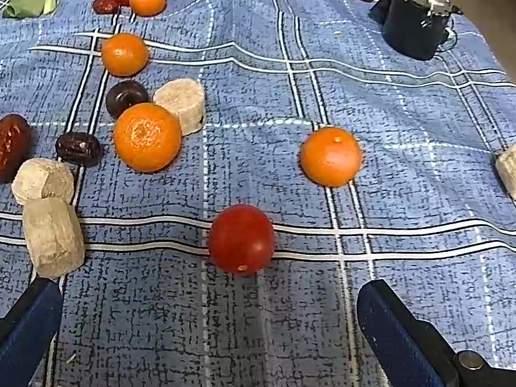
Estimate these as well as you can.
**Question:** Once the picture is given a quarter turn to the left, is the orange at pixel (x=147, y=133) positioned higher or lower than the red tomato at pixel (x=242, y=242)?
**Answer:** lower

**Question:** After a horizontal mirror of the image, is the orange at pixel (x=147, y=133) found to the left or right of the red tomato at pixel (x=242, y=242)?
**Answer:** right

